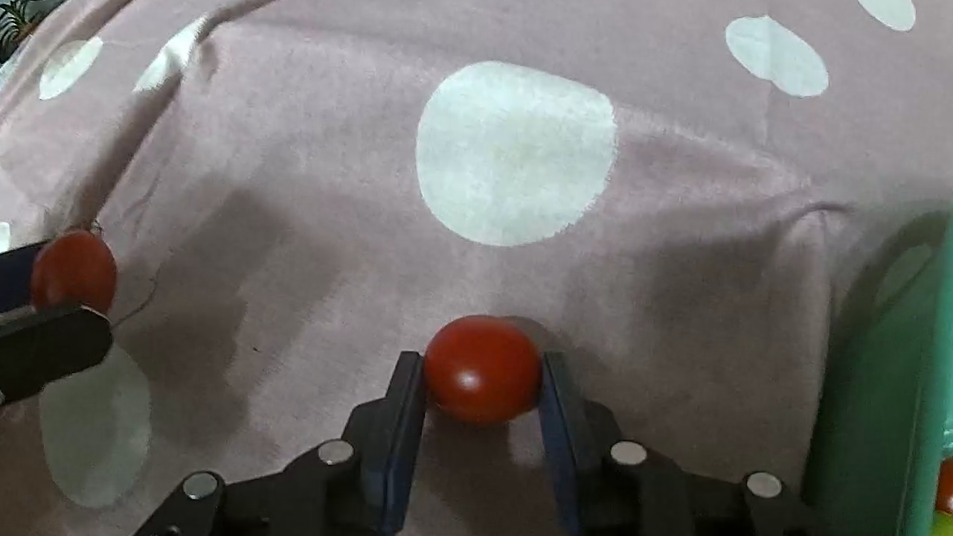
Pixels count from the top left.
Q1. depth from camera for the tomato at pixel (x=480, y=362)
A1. About 0.106 m from the camera.

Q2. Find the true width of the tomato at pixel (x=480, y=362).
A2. My estimate is 0.029 m.

